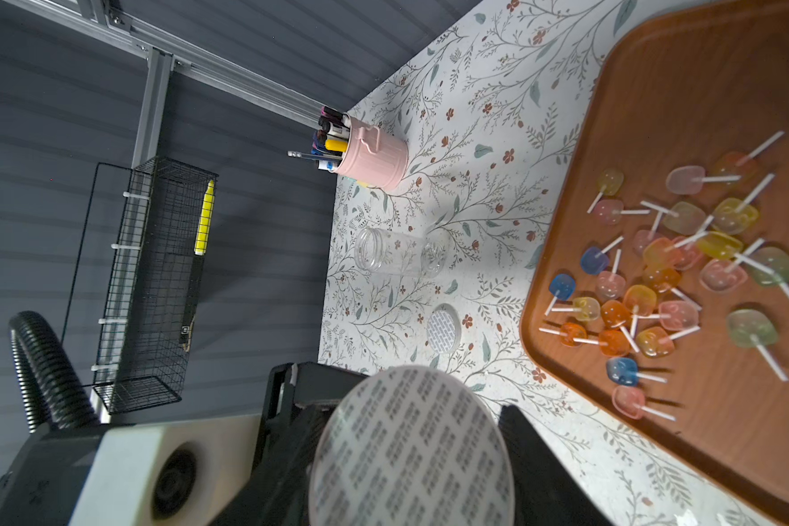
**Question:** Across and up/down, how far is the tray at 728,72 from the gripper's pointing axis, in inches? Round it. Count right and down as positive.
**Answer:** [+9, -4]

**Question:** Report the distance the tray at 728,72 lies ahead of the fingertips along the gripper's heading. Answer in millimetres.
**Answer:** 194

